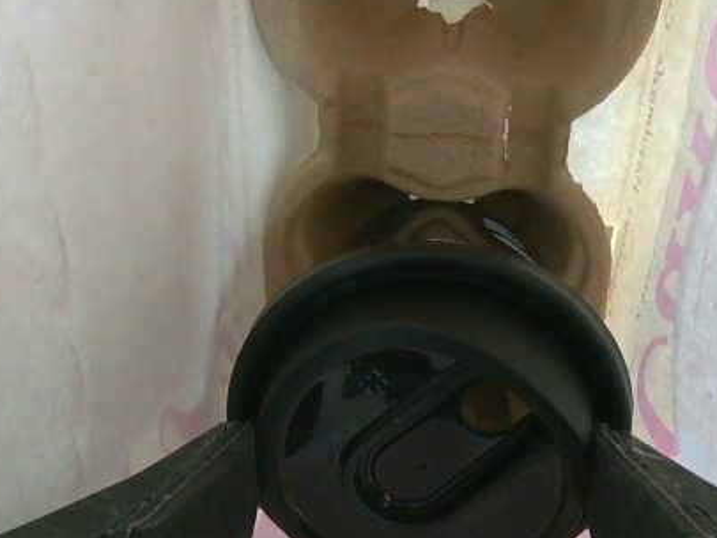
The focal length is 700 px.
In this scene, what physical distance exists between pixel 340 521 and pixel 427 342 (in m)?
0.047

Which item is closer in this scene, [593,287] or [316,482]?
[316,482]

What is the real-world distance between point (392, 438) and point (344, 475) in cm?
1.3

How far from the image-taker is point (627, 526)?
0.113 meters

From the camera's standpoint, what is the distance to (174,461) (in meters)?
0.118

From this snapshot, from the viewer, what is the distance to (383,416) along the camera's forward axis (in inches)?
5.41

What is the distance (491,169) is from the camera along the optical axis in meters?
0.181

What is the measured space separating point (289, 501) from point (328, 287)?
0.047 metres

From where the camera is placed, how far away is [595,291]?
18.3 centimetres

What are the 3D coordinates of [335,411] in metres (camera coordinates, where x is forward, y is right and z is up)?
(0.139, -0.005, -0.029)

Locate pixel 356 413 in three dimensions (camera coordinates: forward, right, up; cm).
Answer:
(13.8, 0.0, -2.9)

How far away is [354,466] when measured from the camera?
0.463ft

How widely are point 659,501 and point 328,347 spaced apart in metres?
0.064

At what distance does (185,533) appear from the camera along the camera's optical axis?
0.337 ft

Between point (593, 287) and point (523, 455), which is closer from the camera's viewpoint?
point (523, 455)

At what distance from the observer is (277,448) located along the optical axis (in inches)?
5.55

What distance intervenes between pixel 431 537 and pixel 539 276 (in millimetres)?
60

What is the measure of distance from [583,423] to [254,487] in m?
0.070

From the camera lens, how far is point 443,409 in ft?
0.444

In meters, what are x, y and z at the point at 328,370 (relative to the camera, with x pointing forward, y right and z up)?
(0.133, -0.006, -0.020)
